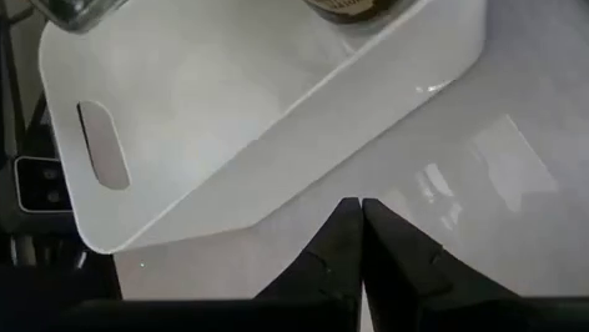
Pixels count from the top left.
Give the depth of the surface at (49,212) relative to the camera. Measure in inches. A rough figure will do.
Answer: ~11 inches
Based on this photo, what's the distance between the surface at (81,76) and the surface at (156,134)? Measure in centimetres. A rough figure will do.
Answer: ~5 centimetres
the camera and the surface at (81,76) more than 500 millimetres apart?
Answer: no
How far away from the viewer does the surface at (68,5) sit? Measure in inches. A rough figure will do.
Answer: ~5 inches
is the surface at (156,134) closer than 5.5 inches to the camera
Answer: no
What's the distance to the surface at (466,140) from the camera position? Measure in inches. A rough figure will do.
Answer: ~7 inches
